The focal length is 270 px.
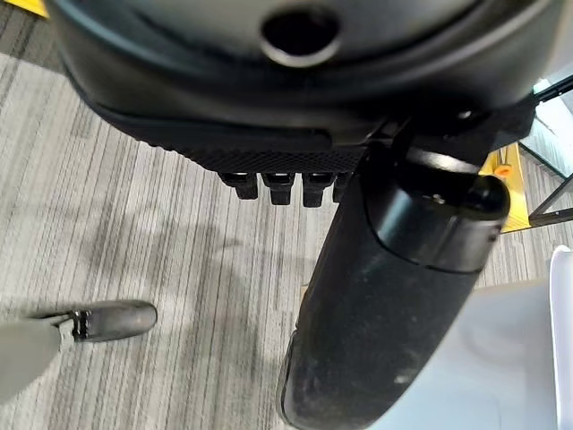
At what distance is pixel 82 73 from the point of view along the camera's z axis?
0.052 m

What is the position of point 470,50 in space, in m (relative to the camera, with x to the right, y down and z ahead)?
(0.029, -0.029, 0.045)

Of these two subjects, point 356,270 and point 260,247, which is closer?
point 356,270

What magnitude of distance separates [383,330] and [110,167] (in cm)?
62.1

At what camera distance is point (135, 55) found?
0.152ft

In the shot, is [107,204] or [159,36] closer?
[159,36]

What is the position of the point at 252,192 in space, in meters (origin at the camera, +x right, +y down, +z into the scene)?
(-0.028, -0.020, 0.161)

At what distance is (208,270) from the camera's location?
558mm

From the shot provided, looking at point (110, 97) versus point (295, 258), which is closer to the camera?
point (110, 97)

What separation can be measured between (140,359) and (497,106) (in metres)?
0.602

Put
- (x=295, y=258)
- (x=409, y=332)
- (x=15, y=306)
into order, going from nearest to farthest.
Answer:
(x=409, y=332) → (x=15, y=306) → (x=295, y=258)

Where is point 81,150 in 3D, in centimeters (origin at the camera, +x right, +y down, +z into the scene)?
(-41.4, -14.4, 51.6)

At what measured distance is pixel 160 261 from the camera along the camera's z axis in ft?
1.735

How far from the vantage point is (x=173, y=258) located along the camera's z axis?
1.764 feet

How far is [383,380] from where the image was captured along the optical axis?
0.237 feet

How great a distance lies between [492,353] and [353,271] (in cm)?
33.5

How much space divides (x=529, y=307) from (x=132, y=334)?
586mm

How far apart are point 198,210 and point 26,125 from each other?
1.091ft

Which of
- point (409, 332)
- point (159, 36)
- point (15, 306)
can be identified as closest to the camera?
point (159, 36)

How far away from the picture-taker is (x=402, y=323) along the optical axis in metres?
0.064

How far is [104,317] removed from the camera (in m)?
0.471

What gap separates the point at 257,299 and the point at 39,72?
61.6cm

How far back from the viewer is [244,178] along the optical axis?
0.436ft
